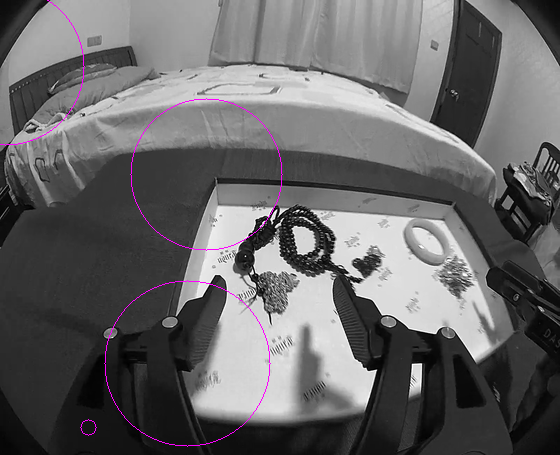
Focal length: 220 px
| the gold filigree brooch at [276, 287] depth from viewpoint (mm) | 162 |
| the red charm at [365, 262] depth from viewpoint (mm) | 186 |
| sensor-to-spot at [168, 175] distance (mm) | 293 |
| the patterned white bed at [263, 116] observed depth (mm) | 374 |
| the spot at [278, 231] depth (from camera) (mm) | 214 |
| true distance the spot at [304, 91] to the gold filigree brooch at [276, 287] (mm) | 528 |
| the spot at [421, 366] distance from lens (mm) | 120 |
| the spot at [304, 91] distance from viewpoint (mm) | 493 |
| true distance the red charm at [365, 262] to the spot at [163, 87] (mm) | 897 |
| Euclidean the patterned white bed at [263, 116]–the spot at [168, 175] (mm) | 208 |
